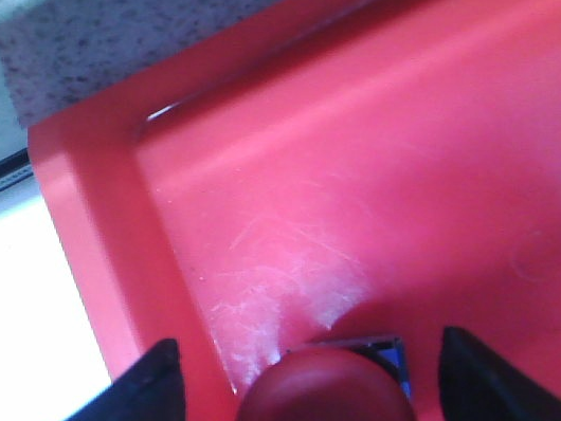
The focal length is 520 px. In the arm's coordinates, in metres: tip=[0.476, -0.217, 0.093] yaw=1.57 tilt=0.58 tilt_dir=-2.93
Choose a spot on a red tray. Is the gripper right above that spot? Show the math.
Red tray: pixel (418, 169)
Where the gripper would land: (319, 373)
Offset right in the picture ≈ 0.029 m
Offset up in the picture ≈ 0.066 m
Picture right, in the arm's axes = (cos(yaw), sin(yaw)) = (cos(1.57), sin(1.57)) = (0.001, 1.000)
Picture up, in the arm's axes = (-sin(yaw), cos(yaw)) = (-1.000, 0.001)
Move = offset right × picture right + offset up × picture up = 0.029 × (0.001, 1.000) + 0.066 × (-1.000, 0.001) = (-0.066, 0.029) m
Goal = tip + move = (0.476, -0.217) + (-0.066, 0.029) = (0.410, -0.188) m
Distance to move = √((-0.066)² + 0.029²) = 0.072 m
Lined up (within 0.02 m)? 0.072 ≥ 0.02, so no
